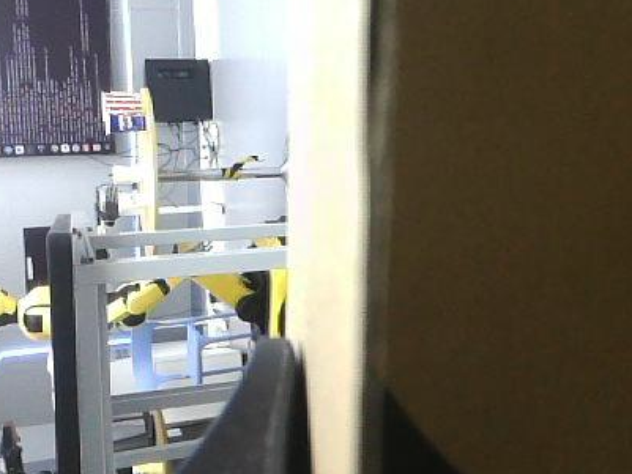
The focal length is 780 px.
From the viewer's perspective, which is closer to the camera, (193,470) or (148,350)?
(193,470)

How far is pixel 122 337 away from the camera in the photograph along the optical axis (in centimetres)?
570.2

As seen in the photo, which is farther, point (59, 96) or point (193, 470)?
point (59, 96)

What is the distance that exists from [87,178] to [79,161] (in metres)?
0.158

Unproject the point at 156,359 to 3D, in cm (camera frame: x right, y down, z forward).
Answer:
(-119.1, 91.7, 588.7)

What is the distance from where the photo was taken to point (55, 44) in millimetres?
6213

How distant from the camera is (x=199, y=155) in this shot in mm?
6255

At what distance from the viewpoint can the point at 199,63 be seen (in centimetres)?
623.9

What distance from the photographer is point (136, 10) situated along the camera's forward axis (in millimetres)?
6281

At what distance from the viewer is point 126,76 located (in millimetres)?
6359

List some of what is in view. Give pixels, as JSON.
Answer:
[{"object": "board", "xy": [560, 164]}]

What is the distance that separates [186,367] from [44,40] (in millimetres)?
2857

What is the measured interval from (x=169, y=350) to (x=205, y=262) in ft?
13.444

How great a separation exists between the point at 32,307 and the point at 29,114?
91.44 inches

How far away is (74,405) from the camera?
6.406ft

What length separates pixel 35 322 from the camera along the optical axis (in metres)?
4.532

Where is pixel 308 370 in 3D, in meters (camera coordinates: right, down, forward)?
(-0.001, 0.018, 0.104)
